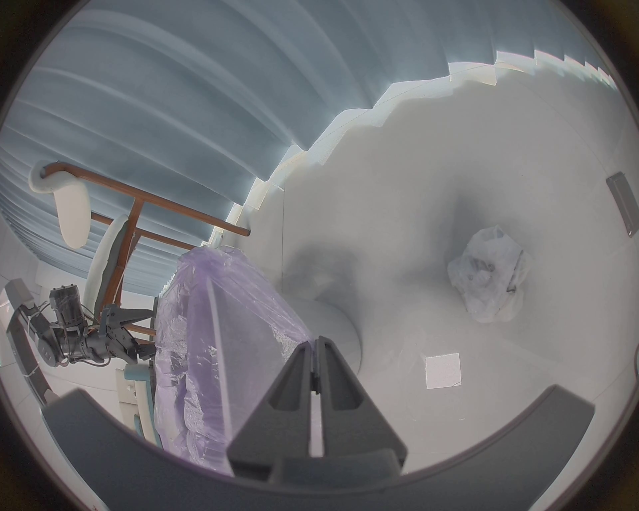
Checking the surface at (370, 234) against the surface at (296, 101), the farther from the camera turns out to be the surface at (296, 101).
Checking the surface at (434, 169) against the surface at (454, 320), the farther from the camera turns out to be the surface at (434, 169).
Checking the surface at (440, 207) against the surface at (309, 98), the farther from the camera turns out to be the surface at (309, 98).
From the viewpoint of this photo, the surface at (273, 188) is 61.2 cm away.
